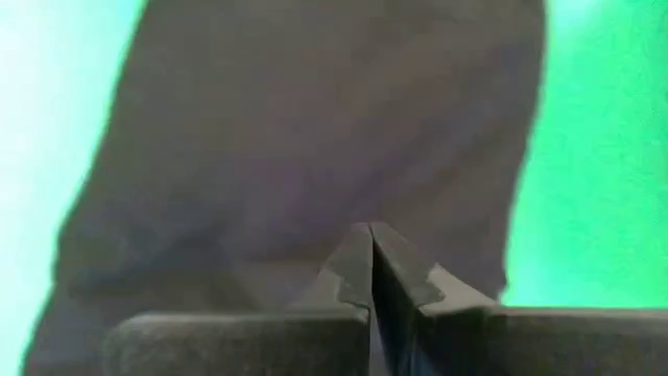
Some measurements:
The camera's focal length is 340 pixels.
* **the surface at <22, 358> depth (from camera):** 133 mm.
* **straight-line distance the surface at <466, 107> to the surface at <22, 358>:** 236 mm.
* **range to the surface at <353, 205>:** 165 mm.
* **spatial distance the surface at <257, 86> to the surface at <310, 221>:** 74 mm.
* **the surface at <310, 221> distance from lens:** 161 mm.
